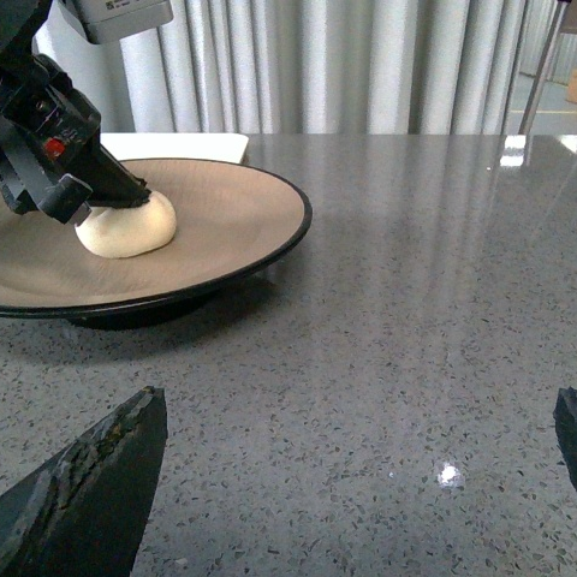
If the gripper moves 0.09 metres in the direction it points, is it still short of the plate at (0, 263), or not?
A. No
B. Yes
B
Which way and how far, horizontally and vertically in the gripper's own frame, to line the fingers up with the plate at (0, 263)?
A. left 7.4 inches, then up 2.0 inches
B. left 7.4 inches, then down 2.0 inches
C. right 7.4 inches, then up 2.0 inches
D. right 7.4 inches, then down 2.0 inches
B
